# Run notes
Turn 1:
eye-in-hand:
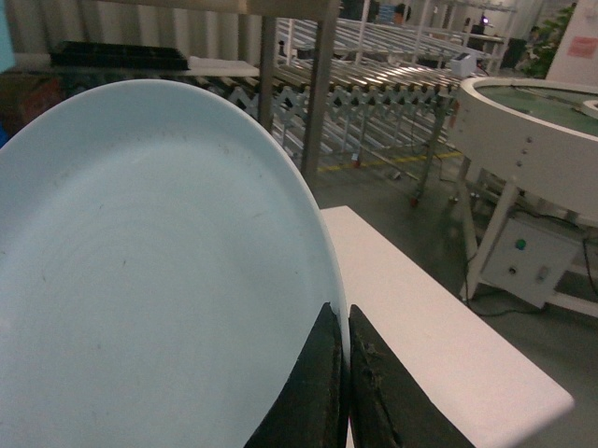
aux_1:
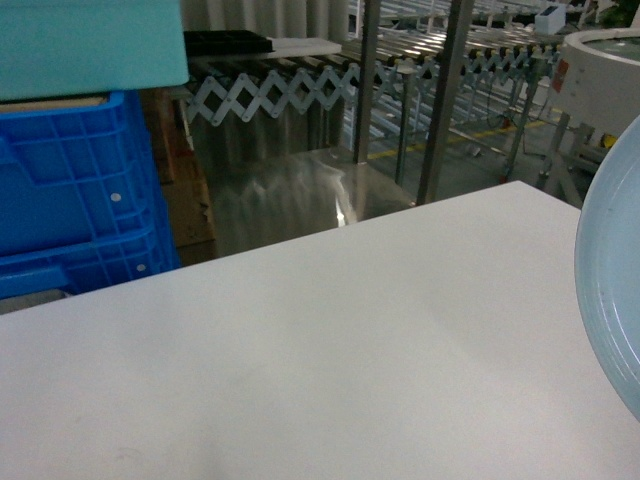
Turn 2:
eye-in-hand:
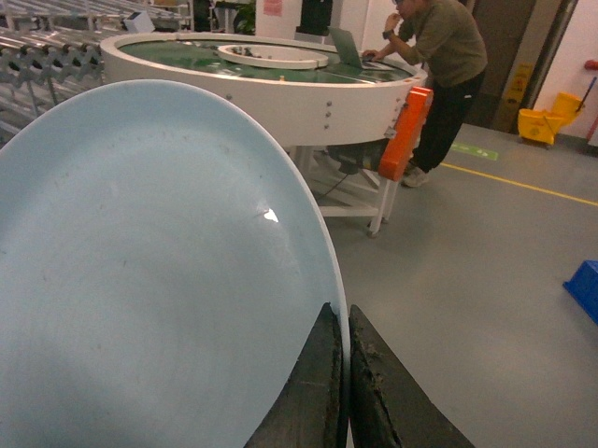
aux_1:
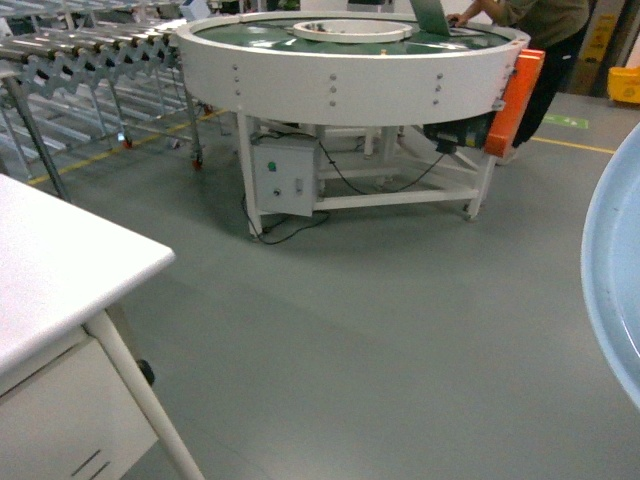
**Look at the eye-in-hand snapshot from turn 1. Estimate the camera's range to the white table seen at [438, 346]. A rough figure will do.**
Approx. 477 mm.

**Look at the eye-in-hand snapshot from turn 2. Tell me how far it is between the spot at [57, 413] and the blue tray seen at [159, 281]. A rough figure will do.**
Approx. 59 mm.

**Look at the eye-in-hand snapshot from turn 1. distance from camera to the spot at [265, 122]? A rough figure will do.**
Approx. 1356 mm.

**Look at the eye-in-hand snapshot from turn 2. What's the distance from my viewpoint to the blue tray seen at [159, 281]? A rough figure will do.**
Approx. 132 mm.

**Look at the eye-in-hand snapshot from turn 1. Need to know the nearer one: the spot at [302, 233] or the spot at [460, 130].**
The spot at [302, 233].

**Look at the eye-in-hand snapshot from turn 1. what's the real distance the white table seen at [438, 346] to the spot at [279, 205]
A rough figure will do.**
Approx. 433 mm.

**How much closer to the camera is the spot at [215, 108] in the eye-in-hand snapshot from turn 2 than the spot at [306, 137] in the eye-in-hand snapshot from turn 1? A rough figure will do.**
951 mm.

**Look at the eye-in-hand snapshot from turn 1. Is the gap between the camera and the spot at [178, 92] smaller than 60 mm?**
No.

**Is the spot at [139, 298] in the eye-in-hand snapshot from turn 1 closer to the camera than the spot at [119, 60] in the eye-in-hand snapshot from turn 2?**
Yes.

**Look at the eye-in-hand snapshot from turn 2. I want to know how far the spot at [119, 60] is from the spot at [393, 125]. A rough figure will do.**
Approx. 1158 mm.

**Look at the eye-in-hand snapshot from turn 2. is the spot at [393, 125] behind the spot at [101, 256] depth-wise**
Yes.

